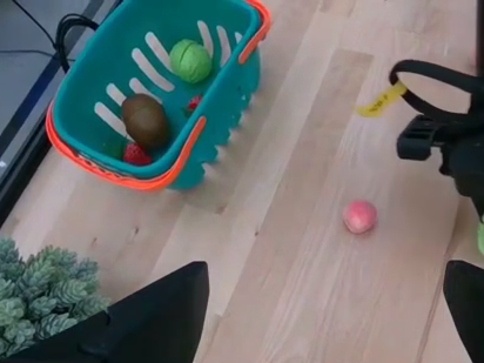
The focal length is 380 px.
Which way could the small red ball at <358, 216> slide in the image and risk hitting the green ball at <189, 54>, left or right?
left
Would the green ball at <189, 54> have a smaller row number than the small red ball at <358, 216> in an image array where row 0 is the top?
yes
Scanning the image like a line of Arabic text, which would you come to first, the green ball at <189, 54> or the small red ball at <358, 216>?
the small red ball
